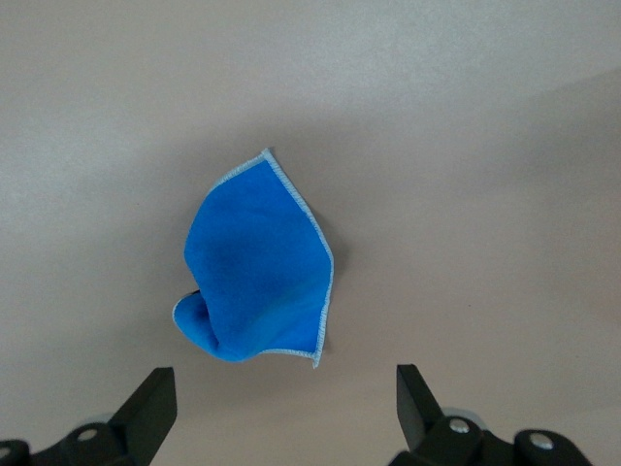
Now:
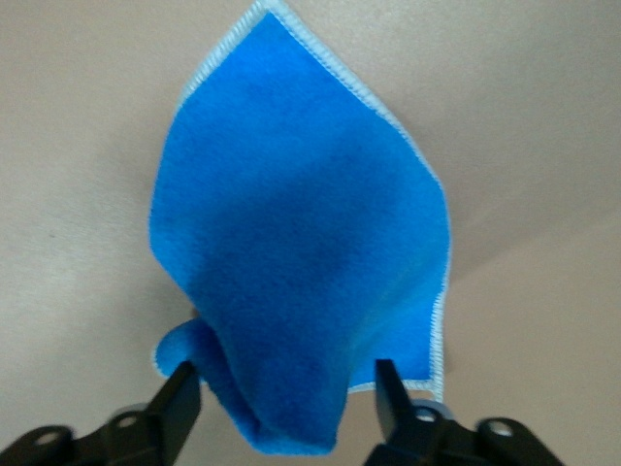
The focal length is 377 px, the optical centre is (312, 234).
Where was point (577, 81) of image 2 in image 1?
[419, 220]
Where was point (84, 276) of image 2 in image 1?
[146, 228]
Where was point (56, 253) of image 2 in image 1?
[136, 211]
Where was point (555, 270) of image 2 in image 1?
[390, 309]
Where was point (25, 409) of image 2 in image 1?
[77, 288]
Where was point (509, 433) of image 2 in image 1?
on the gripper
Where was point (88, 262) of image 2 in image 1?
[151, 221]
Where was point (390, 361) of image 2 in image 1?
on the gripper
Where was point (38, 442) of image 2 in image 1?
on the gripper
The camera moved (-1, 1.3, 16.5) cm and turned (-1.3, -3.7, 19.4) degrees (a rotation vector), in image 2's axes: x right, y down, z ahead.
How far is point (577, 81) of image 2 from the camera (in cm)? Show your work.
Same point in image 1: (419, 220)
Lens distortion: small
With the camera's turn undone = (419, 220) rotated by (1.3, 3.7, -19.4) degrees = (433, 172)
Parallax in x = 433 - 577 = -144 px
Pixels from centre = 433 - 312 = 121 px
Depth = (focal length * move right - pixels from centre * move ahead) / parallax = (377 * (-1) - 121 * 16.5) / (-144) = (-377 - 1996.5) / (-144) = -2373.5 / (-144) = 16.5 cm
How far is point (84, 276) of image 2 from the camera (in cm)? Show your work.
Same point in image 1: (146, 228)
Lens distortion: small
With the camera's turn undone = (146, 228) rotated by (1.3, 3.7, -19.4) degrees = (180, 270)
Parallax in x = 180 - 84 = 96 px
Pixels from centre = 180 - 312 = -132 px
Depth = (focal length * move right - pixels from centre * move ahead) / parallax = (377 * (-1) - (-132) * 16.5) / 96 = (-377 - (-2178)) / 96 = 1801 / 96 = 18.8 cm
